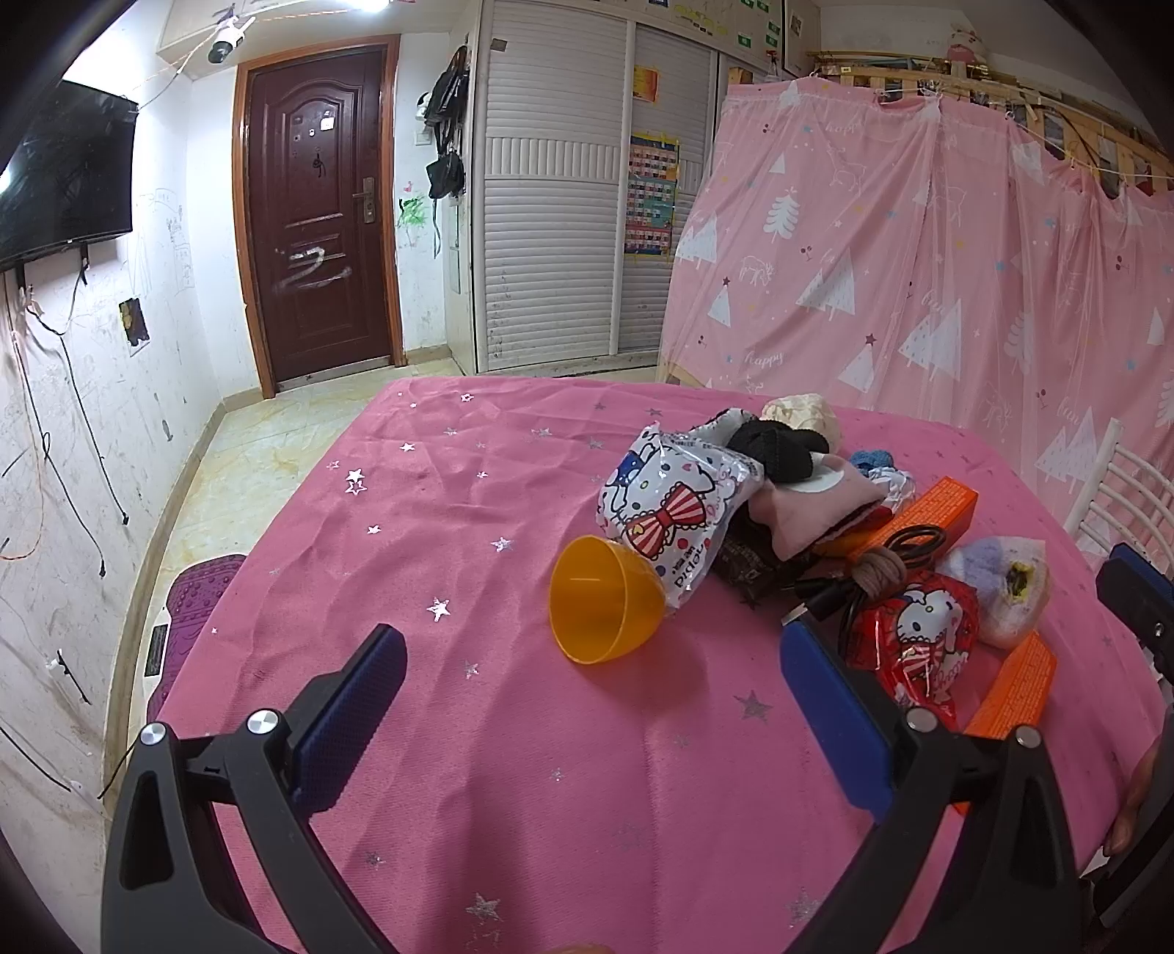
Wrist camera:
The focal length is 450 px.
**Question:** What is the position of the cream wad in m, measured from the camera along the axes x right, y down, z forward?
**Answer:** (0.132, -0.054, 0.257)

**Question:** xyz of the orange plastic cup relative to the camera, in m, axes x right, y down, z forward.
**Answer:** (0.005, 0.043, 0.158)

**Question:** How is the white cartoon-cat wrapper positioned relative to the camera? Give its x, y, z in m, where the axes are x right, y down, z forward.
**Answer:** (0.028, 0.005, 0.164)

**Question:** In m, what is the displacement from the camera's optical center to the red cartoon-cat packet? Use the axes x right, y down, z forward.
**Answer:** (0.114, 0.048, 0.119)

